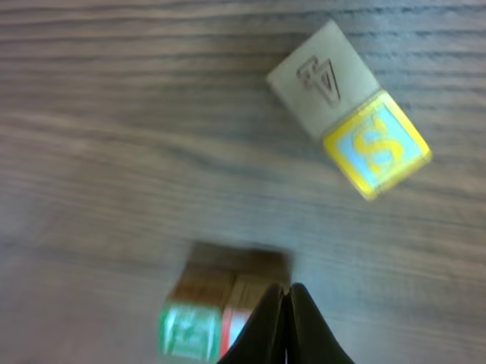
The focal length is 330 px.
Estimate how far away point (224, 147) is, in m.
0.157
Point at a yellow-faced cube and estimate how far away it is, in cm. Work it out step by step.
Location: (379, 151)
Endpoints: (344, 173), (410, 121)
Apparent size = √((410 - 344)² + (173 - 121)²) = 84 px
Real size ≈ 2.9 cm
Distance from the camera = focal length · real size / apparent size = 330 · 2.9 / 84 = 11.4 cm
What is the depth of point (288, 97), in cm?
11.8
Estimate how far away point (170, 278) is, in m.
0.182
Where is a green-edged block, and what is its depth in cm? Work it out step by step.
Location: (189, 322)
Endpoints: (160, 327), (220, 335)
Apparent size = √((220 - 160)² + (335 - 327)²) = 61 px
Real size ≈ 2.9 cm
Distance from the camera = focal length · real size / apparent size = 330 · 2.9 / 61 = 15.7 cm
